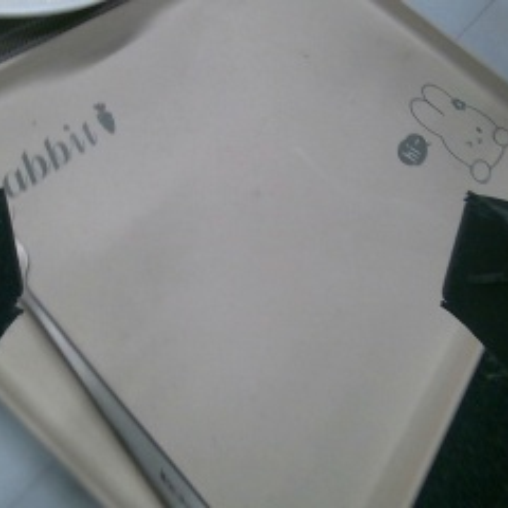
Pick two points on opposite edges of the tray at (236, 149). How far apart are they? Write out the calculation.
Actual span ≈ 27.2 cm
Edges: (28, 53), (470, 373)
Span in the image = √((470 − 28)² + (373 − 53)²) = 546 px
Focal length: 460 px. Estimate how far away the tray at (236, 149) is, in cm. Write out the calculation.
Distance = focal length × actual span ÷ span in the image = 460 × 27.2 ÷ 546 = 22.9 cm
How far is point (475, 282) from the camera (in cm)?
8.3
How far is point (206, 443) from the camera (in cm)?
18.2
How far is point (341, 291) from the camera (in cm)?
23.1
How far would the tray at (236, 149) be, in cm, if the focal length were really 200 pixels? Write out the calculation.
Distance = focal length × actual span ÷ span in the image = 200 × 27.2 ÷ 546 = 10.0 cm
